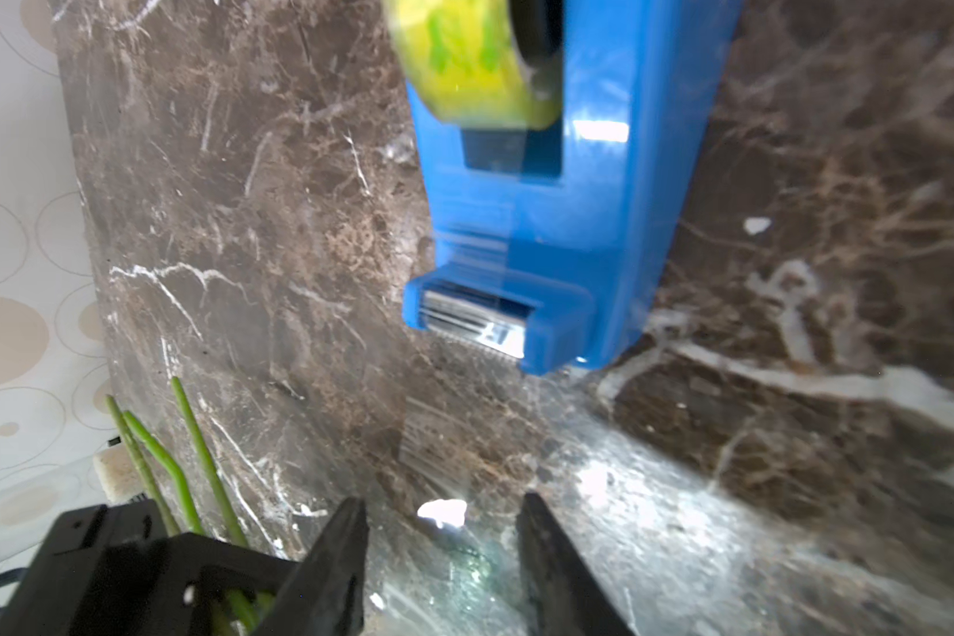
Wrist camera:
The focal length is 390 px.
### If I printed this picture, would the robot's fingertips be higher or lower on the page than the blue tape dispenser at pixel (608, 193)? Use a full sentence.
The robot's fingertips are lower in the picture.

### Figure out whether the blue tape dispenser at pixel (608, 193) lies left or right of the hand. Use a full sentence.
The blue tape dispenser at pixel (608, 193) lies to the gripper's right.

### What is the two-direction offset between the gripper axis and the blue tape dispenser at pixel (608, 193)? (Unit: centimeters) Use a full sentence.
In the end effector's frame, pointing the fingers straight at the blue tape dispenser at pixel (608, 193) calls for a shift of 2.9 cm right and 7.2 cm up.

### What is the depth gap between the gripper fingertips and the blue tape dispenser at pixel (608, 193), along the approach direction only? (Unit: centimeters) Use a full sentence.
The fingertips would come level with the blue tape dispenser at pixel (608, 193) after a forward move of 0.7 cm.

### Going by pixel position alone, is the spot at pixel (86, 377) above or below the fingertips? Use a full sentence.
In the shot, the spot at pixel (86, 377) is above the fingertips.

